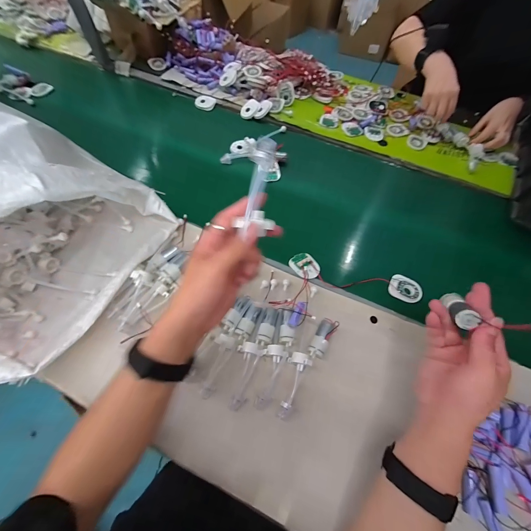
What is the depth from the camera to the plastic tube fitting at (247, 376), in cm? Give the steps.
Edge pixels: (258, 343), (231, 409)
Real size across the line of sight ≈ 10.8 cm
Size in the image = √((258 - 231)² + (409 - 343)²) = 71 px
Focal length ≈ 250 px
Distance from the camera = focal length · real size / size in the image = 250 · 10.8 / 71 = 38.0 cm
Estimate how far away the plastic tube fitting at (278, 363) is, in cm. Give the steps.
Edge pixels: (278, 343), (263, 409)
Real size across the line of sight ≈ 10.2 cm
Size in the image = √((278 - 263)² + (409 - 343)²) = 68 px
Distance from the camera = focal length · real size / size in the image = 250 · 10.2 / 68 = 37.5 cm
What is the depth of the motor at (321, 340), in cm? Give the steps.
Edge pixels: (331, 320), (312, 357)
Real size across the line of sight ≈ 6.8 cm
Size in the image = √((331 - 312)² + (357 - 320)²) = 42 px
Distance from the camera = focal length · real size / size in the image = 250 · 6.8 / 42 = 40.5 cm
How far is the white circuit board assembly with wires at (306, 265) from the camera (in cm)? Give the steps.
Edge pixels: (295, 255), (315, 278)
Real size across the line of sight ≈ 6.0 cm
Size in the image = √((315 - 295)² + (278 - 255)²) = 30 px
Distance from the camera = focal length · real size / size in the image = 250 · 6.0 / 30 = 50.0 cm
